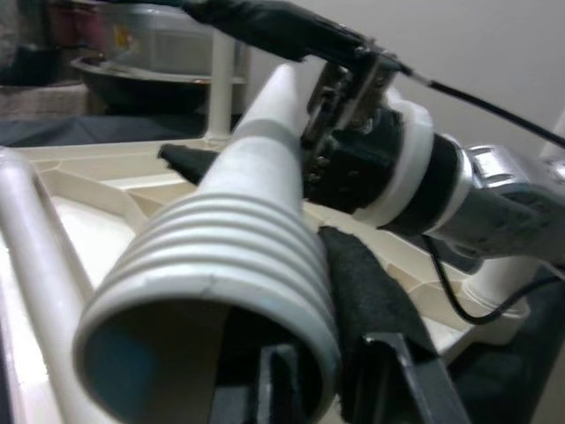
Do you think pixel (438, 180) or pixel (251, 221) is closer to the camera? pixel (251, 221)
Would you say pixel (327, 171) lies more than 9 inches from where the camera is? No.
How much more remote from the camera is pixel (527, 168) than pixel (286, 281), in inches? 4.8
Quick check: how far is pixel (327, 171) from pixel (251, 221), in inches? 3.8
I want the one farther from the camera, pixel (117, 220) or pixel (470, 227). pixel (117, 220)
